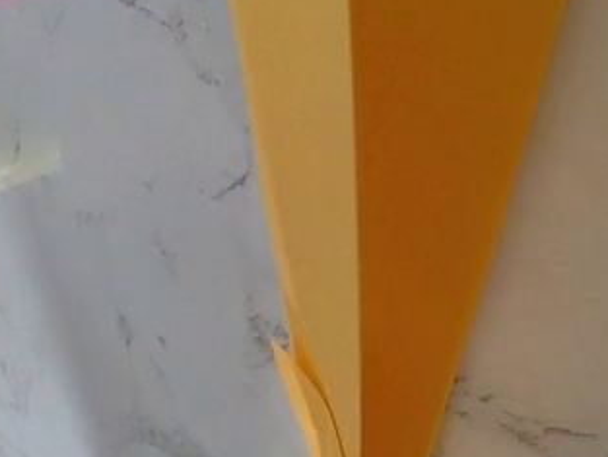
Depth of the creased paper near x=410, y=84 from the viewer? roughly 10.3 cm
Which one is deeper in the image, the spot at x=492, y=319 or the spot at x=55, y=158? the spot at x=55, y=158
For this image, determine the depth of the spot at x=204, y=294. roughly 19.8 cm
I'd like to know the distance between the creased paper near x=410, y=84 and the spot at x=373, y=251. roughly 2.8 cm
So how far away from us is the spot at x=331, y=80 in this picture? roughly 11.6 cm
